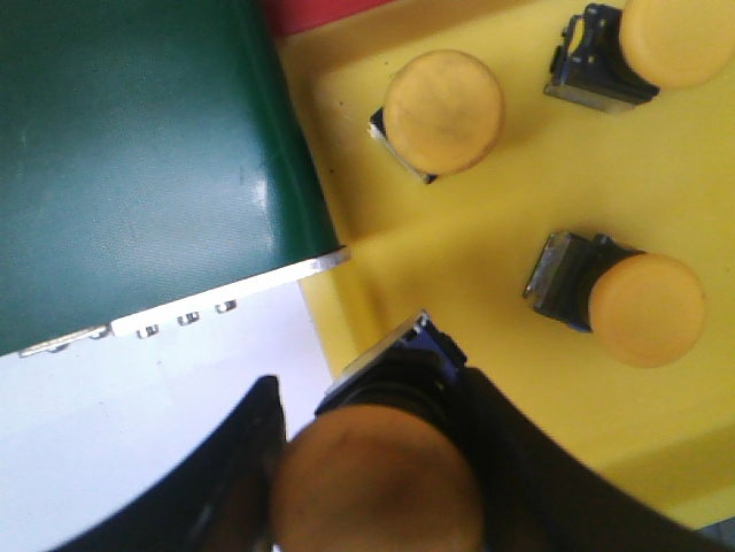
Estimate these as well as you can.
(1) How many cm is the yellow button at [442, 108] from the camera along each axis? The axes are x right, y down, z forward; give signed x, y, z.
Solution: (2.3, -4.9, 17.9)
